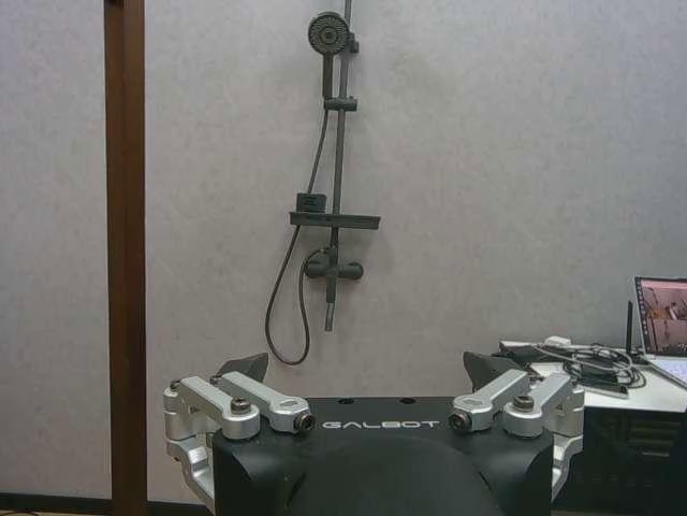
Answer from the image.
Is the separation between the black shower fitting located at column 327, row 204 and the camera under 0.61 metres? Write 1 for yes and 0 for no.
0
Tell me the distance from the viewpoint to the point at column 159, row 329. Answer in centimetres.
144.3 centimetres or so.
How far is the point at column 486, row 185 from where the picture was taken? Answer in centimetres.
The depth is 137.2 centimetres.
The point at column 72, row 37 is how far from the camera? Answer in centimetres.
Approximately 135.4 centimetres.
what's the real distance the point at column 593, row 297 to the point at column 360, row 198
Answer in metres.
Close to 0.843 metres.
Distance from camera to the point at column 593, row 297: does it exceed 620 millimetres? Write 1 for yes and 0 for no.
1
